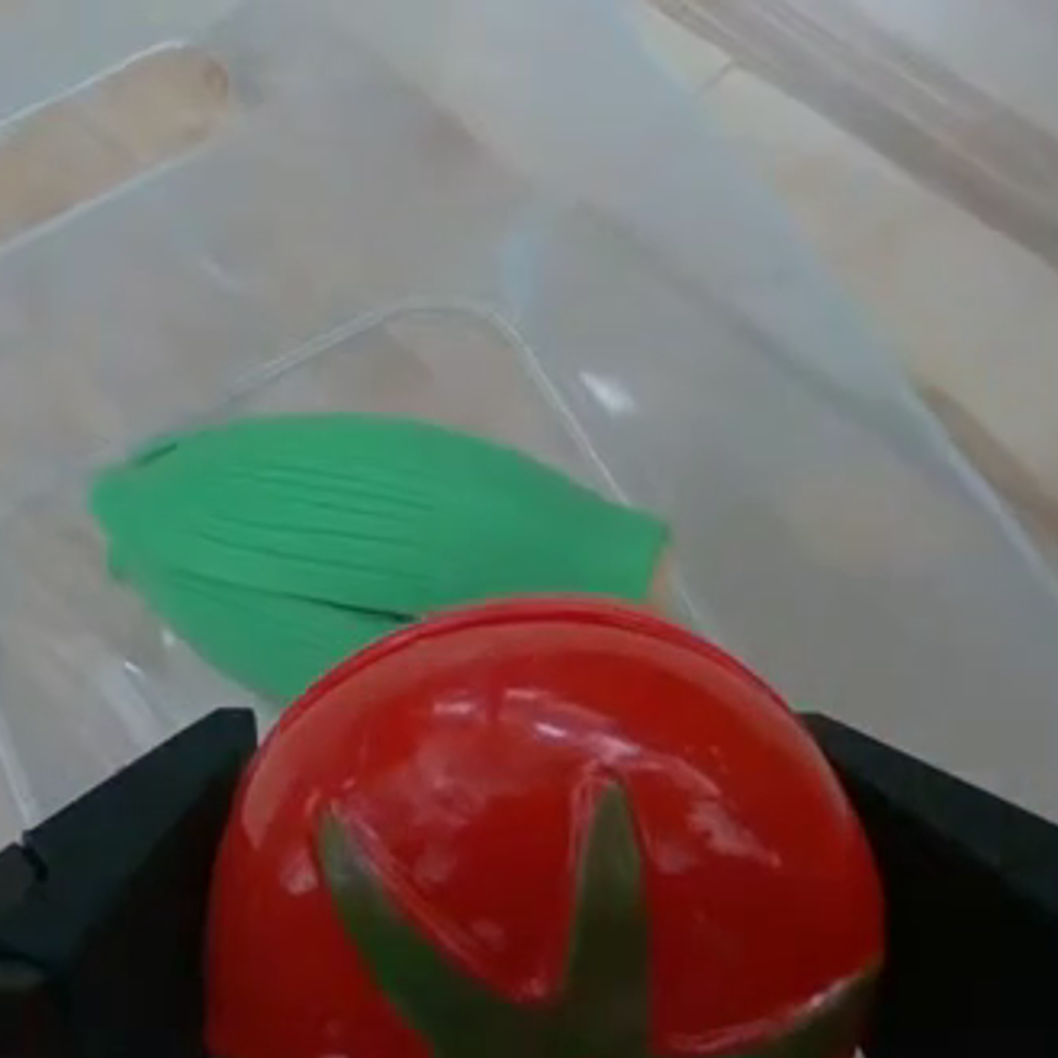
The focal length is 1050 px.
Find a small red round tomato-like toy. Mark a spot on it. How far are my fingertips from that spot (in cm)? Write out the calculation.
Where the fingertips would meet: pixel (539, 771), depth ≈ 11.0 cm
Small red round tomato-like toy: pixel (545, 934), depth ≈ 6.7 cm
Ahead = object depth − fingertip depth = 6.7 − 11.0 = -4.3 cm
Right of the fingertips ≈ -0.3 cm
Down from the fingertips ≈ 0.3 cm
Distance = √(ahead² + right² + down²) = √((-4.3)² + (-0.3)² + 0.3²) = 4.3 cm
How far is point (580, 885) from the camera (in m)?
0.067
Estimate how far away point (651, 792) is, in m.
0.069
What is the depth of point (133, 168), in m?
0.225
